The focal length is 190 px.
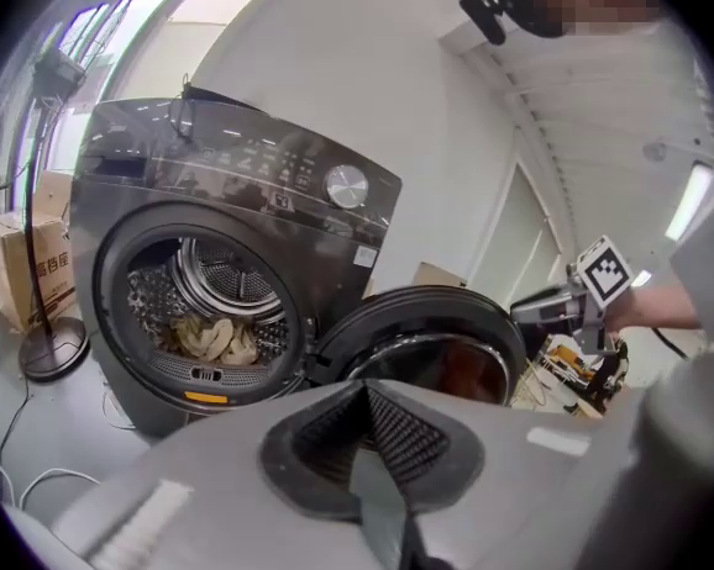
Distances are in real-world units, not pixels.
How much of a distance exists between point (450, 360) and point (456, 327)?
5.8 centimetres

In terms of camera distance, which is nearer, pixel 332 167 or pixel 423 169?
pixel 332 167

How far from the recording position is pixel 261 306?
28.69 inches

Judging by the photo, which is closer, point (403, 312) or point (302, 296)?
point (403, 312)

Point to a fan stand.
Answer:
(52, 348)

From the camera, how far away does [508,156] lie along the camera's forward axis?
128.4 cm

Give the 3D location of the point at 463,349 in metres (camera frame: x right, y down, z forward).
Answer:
(0.168, 0.101, 0.258)

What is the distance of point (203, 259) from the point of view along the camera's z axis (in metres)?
0.605

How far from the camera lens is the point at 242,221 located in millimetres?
227

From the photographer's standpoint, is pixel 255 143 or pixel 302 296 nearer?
pixel 255 143

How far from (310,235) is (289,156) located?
4.55 inches

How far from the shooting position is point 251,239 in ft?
0.797

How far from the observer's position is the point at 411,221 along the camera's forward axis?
1158 mm

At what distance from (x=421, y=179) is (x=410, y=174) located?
0.091m

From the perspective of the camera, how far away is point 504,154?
1260mm

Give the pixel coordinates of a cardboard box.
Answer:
[15,268]

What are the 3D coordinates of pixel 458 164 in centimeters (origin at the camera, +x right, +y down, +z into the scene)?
(73.3, -88.1, 112.2)

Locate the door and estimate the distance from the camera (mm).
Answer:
[435,348], 261 mm

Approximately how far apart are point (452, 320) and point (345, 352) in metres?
0.176

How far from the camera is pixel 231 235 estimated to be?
232 mm
